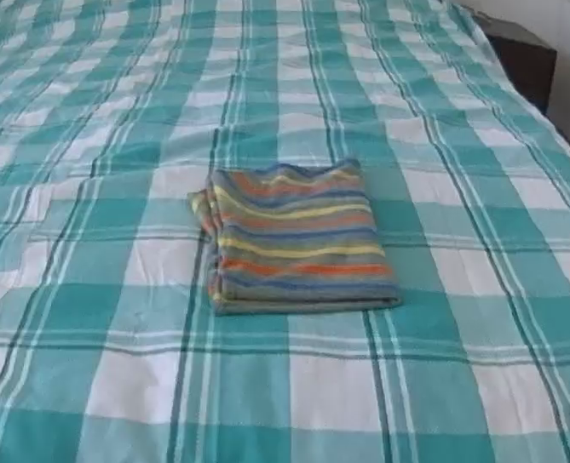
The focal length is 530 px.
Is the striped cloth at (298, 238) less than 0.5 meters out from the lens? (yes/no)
No.
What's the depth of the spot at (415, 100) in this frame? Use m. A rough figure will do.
0.99
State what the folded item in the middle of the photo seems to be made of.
soft knitted or woven fabric
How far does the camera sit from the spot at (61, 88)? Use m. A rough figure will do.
1.05
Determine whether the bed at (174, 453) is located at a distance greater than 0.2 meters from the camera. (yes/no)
Yes.
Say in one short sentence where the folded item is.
The folded striped item is lying on top of the teal and white plaid bed cover.
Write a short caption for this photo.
Folded striped cloth on a plaid bedspread
